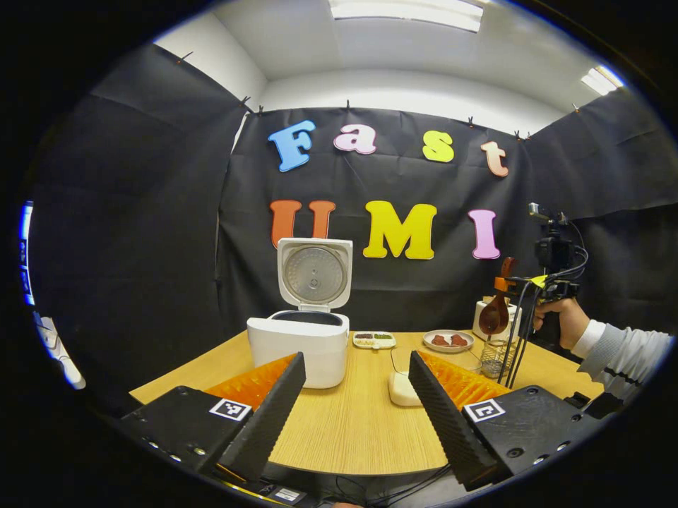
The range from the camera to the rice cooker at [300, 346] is 385 mm.
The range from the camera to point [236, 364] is 486 mm.
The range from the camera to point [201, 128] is 728 mm.
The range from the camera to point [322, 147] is 991 mm.
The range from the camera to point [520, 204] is 860 mm.
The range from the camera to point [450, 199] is 924 mm.
